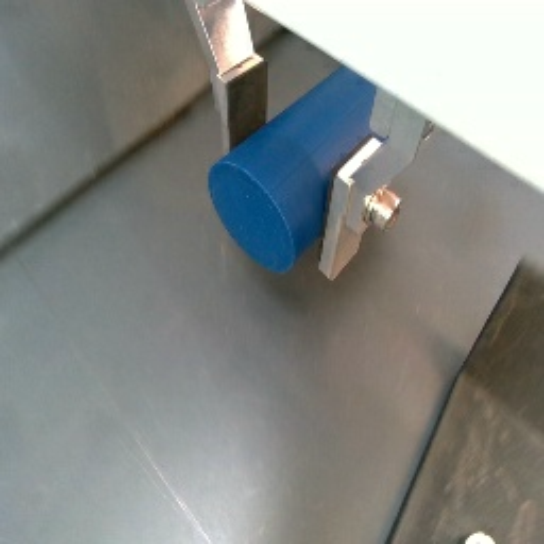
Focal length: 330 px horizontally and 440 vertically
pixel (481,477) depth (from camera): 4.7 inches
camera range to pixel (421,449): 5.1 inches
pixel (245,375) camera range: 5.8 inches
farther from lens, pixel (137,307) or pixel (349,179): pixel (137,307)
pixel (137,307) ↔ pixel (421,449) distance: 5.4 inches
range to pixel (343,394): 5.6 inches
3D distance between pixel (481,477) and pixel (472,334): 2.0 inches
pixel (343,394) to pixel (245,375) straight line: 1.7 inches
